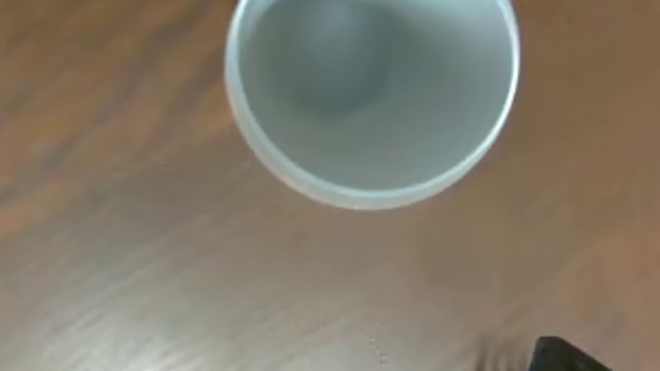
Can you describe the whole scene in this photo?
A pale, whitish cup-like container sits on a brown wooden surface with visible grain, seen from above. Light reflects off the wood toward the lower left, and a small dark object pokes in at the bottom right edge. The picture is somewhat blurry.

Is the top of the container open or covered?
Open, with no lid

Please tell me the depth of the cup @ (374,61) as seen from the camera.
~10.4 in.

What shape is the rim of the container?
The rim is round.

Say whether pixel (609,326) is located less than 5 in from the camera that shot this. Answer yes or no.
No.

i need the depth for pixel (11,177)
~10.1 in.

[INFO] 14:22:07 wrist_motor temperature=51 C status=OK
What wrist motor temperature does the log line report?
51 C

